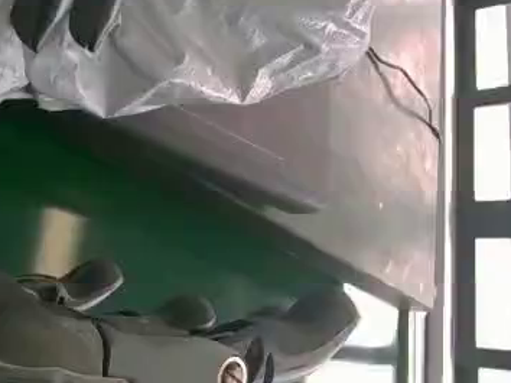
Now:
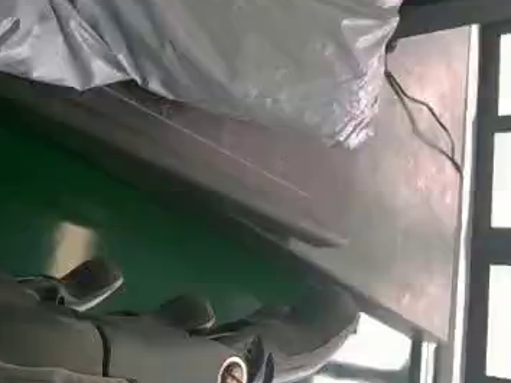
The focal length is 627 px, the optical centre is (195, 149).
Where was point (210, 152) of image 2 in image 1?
[174, 112]
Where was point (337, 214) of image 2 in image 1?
[314, 179]
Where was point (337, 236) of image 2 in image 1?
[315, 201]
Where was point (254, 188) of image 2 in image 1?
[225, 151]
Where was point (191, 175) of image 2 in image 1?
[155, 137]
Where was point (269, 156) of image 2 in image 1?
[239, 118]
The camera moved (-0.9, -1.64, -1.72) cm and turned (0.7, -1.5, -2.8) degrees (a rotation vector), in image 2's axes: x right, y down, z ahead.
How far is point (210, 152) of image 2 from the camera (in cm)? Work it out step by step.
Same point in image 1: (174, 112)
Lens distortion: small
With the camera's turn undone = (174, 112) rotated by (-0.7, 1.5, 2.8) degrees = (192, 119)
Disparity in y = 119 - 152 = -33 px
Pixels from centre = 119 - 149 = -30 px
Depth = (focal length * move down - pixels from centre * move ahead) / disparity = (627 * (-1.64) - (-30) * (-1.72)) / (-33) = (-1028.28 - 51.6) / (-33) = -1079.88 / (-33) = 32.7 cm
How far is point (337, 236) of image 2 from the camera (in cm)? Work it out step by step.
Same point in image 1: (315, 201)
Lens distortion: small
With the camera's turn undone = (315, 201) rotated by (-0.7, 1.5, 2.8) degrees = (329, 215)
Disparity in y = 215 - 236 = -21 px
Pixels from centre = 215 - 149 = 66 px
Depth = (focal length * move down - pixels from centre * move ahead) / disparity = (627 * (-1.64) - 66 * (-1.72)) / (-21) = (-1028.28 - (-113.52)) / (-21) = -914.76 / (-21) = 43.6 cm
